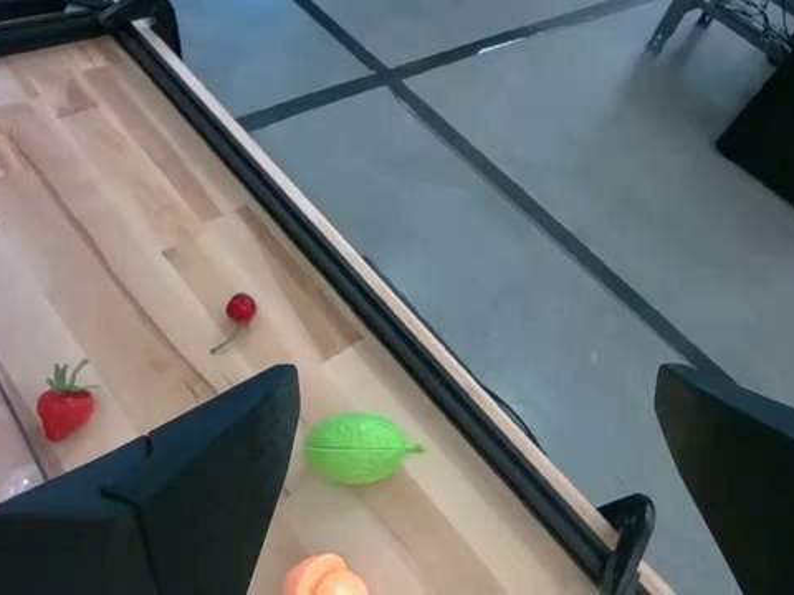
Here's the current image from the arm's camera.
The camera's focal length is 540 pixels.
Input: In the gripper frame, how far must I translate up or down so I'm aligned with the green fruit? Give it in centimeters.
Output: 16.6 cm down.
Input: Quick check: fingertips to the green fruit, along the approach axis, how far? Give it in centimeters.
Output: 20.7 cm.
Input: Depth estimate for the strawberry at (65, 404), please. Give it in centimeters.
Output: 34.6 cm.
